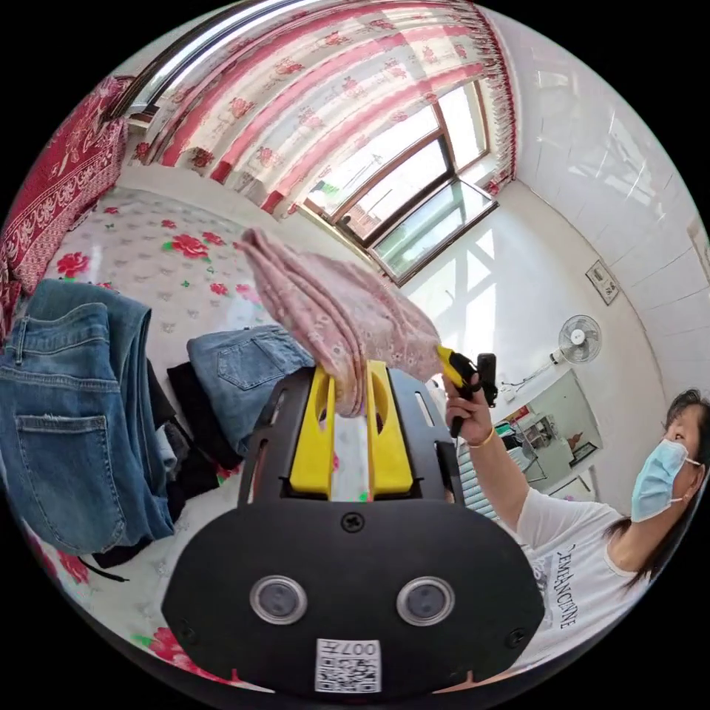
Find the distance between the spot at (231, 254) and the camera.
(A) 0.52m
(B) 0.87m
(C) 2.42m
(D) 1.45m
B
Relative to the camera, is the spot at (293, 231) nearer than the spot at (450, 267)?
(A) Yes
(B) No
A
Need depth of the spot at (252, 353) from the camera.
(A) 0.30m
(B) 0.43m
B
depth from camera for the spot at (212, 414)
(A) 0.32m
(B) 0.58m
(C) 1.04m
A
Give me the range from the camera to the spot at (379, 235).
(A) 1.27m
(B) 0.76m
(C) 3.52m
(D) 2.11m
D
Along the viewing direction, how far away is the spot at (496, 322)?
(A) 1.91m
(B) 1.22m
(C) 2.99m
A
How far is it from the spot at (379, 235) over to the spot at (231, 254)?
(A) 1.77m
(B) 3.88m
A
